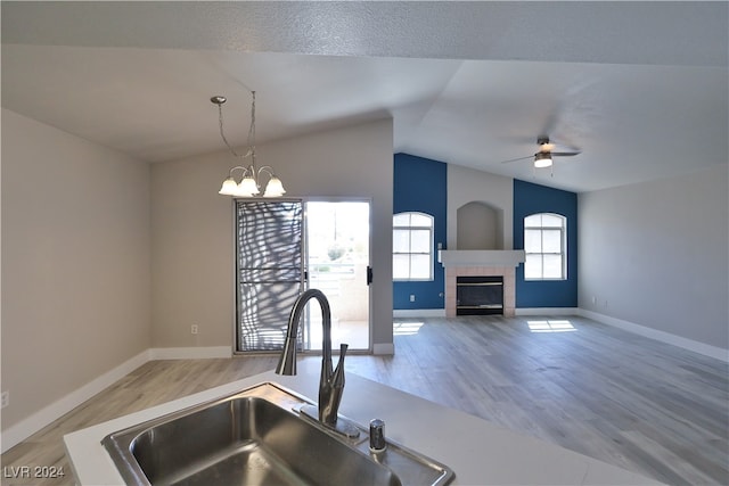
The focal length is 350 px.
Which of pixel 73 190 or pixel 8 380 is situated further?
pixel 73 190

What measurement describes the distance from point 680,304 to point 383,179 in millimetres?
4528

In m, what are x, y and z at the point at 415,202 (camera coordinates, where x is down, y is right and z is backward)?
(-0.82, 1.02, -7.13)

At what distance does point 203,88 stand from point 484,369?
13.0ft

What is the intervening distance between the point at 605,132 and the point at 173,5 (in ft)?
15.1

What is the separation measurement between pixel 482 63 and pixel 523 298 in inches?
212

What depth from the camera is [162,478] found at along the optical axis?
1.07 m

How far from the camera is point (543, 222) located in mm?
7379

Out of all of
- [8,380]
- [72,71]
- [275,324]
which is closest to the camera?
[72,71]

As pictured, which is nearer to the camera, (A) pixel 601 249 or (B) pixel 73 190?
(B) pixel 73 190

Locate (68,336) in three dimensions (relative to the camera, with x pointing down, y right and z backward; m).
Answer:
(0.81, -2.56, -3.07)

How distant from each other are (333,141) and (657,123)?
11.7 feet

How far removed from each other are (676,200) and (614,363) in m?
2.62

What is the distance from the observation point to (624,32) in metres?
1.40

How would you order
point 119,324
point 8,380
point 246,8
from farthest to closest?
point 119,324
point 8,380
point 246,8

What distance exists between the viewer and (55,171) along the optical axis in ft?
9.53

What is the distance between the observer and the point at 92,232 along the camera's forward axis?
3363 mm

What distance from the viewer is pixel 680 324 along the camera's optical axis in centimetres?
496

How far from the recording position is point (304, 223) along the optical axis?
455 cm

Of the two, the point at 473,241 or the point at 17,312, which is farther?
the point at 473,241

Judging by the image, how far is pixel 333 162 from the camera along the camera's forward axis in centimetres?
455

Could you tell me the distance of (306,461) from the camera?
3.59 ft

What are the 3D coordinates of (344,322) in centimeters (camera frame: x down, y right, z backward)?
(138, -35, -614)
